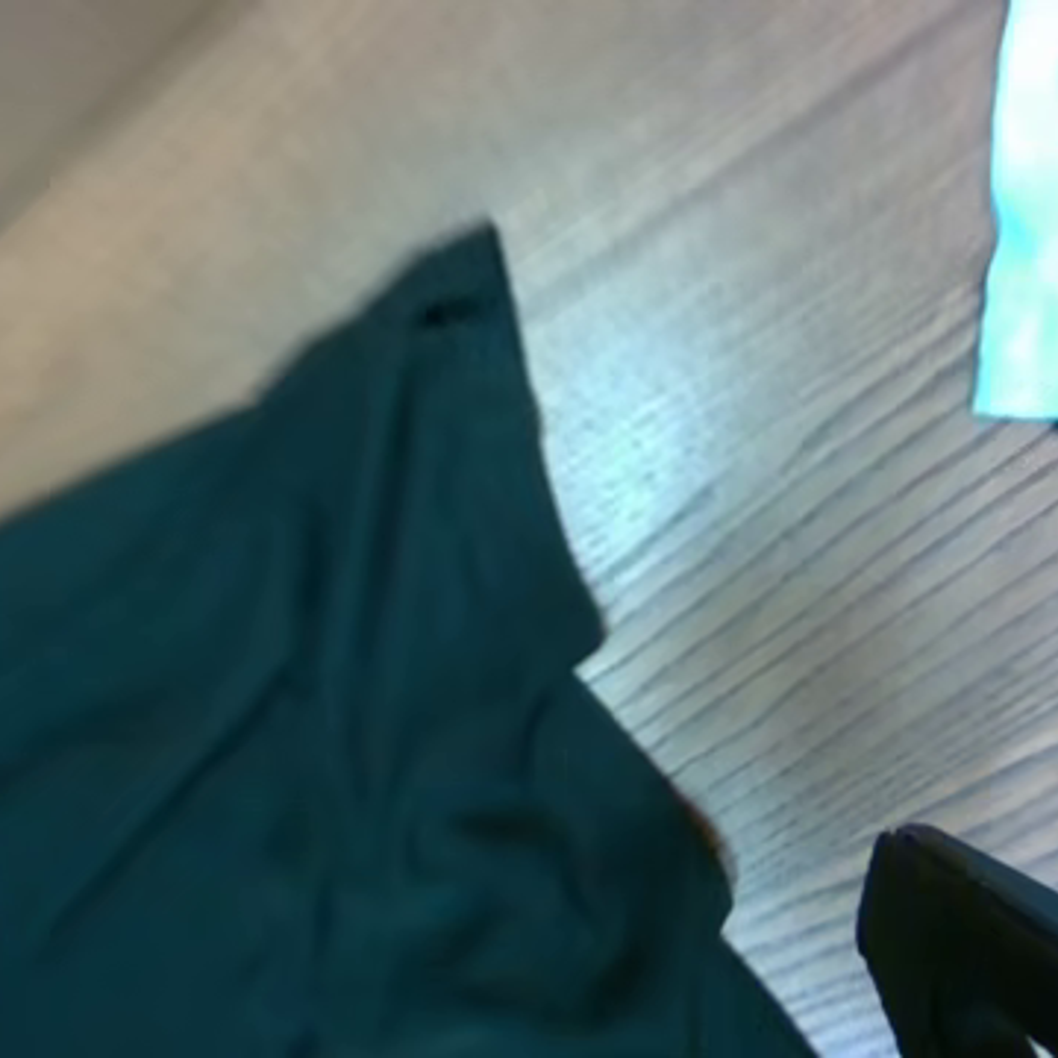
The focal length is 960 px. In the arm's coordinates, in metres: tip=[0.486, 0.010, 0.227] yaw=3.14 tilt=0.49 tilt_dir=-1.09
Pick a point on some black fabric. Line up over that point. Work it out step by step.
Black fabric: at (339, 847)
Where the gripper would land: (587, 630)
Offset right in the image ≈ -0.090 m
Offset up in the image ≈ -0.083 m
Image right, in the arm's axes = (cos(yaw), sin(yaw)) = (cos(3.14), sin(3.14)) = (-1.000, 0.002)
Image up, in the arm's axes = (-sin(yaw), cos(yaw)) = (-0.002, -1.000)
Move = offset right × image right + offset up × image up = -0.090 × (-1.000, 0.002) + (-0.083) × (-0.002, -1.000) = (0.090, 0.083) m
Goal = tip + move = (0.486, 0.010) + (0.090, 0.083) = (0.576, 0.093) m
Distance to move = √(0.090² + 0.083²) = 0.122 m
Lined up already (within 0.02 m)? 0.122 ≥ 0.02, so no
